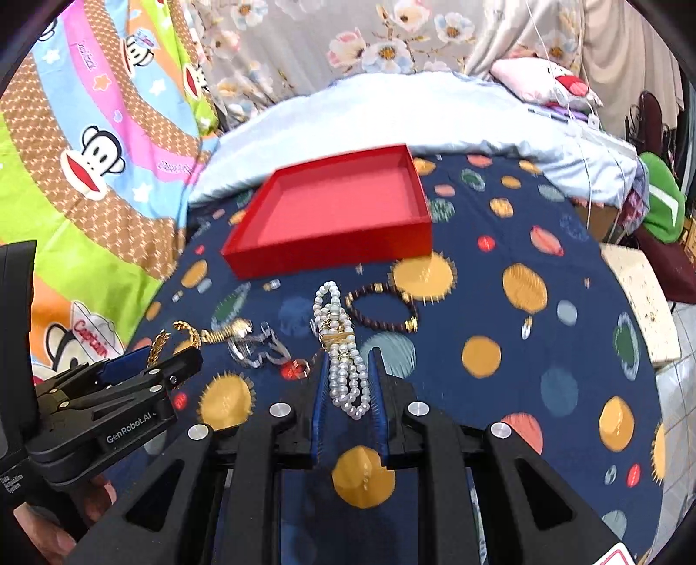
If I'm looking through this camera, how far away is point column 137, row 346? Report lengths in cm. 30.4
What's the depth to point column 210, row 314? Report lengths in cm. 30.8
the camera and point column 327, row 132 less than 30 centimeters apart? No.
What is the distance between point column 270, row 131 and point column 137, row 346, measured point to point? Report lengths in cm. 73.5
Point column 485, row 479 vs point column 366, row 417: is the first one farther from the camera? No.
